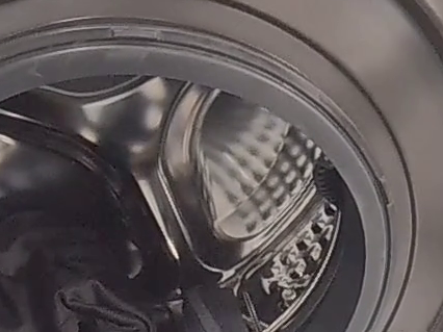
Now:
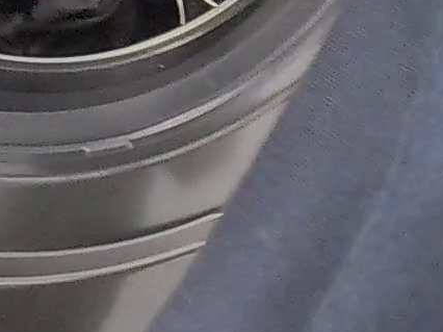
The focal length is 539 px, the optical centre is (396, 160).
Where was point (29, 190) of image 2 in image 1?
out of view
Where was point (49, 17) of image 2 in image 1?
out of view
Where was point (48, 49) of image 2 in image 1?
out of view
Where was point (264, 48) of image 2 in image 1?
out of view
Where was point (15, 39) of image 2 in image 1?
out of view
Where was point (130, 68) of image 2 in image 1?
out of view
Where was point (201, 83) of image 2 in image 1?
out of view
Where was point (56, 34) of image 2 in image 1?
out of view
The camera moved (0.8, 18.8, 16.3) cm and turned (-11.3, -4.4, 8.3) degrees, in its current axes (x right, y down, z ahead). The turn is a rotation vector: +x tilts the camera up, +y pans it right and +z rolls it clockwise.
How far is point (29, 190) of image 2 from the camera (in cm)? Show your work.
In image 1: out of view, so can't triangulate
Estimated depth ≈ 22.1 cm
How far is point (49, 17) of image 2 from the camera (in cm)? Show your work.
In image 1: out of view, so can't triangulate
Estimated depth ≈ 26.2 cm
